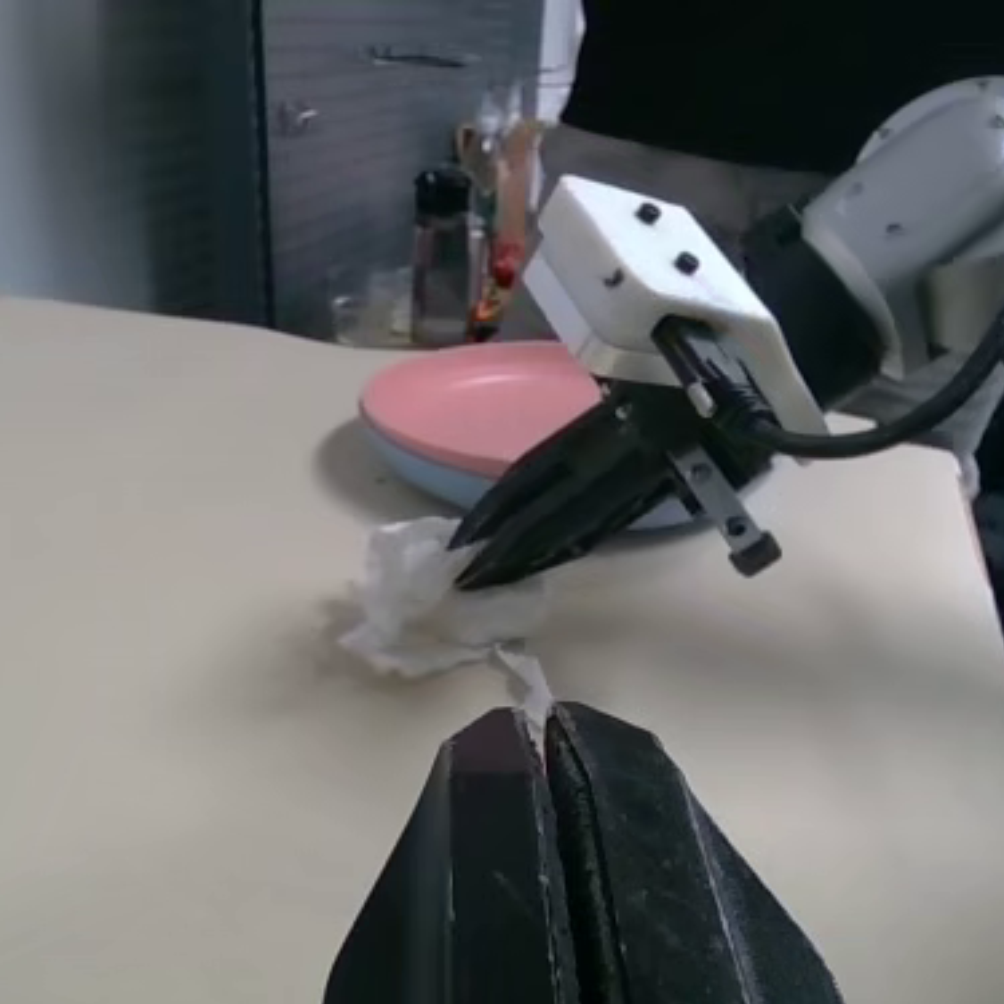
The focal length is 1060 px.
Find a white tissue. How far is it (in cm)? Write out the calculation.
Position in the image: (419, 627)
Edge pixels: (362, 579), (531, 632)
Size in the image = sqrt((531 - 362)^2 + (632 - 579)^2) = 177 px
Actual size ≈ 5.7 cm
Distance = focal length * actual size / size in the image = 1060 * 5.7 / 177 = 34.1 cm
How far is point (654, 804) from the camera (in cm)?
7.5
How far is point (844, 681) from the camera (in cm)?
33.5
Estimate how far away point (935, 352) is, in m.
0.306
